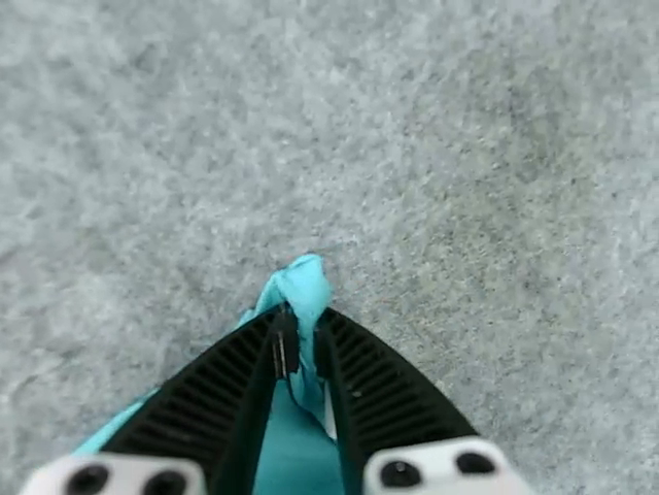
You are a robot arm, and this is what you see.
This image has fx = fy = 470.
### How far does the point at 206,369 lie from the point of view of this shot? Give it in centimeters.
10.3 cm

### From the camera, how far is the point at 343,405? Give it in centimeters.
9.3 cm

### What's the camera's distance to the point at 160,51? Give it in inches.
4.6 in

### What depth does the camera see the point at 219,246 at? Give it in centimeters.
13.2 cm

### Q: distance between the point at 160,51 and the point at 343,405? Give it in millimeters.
94 mm

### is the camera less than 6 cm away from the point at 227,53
no

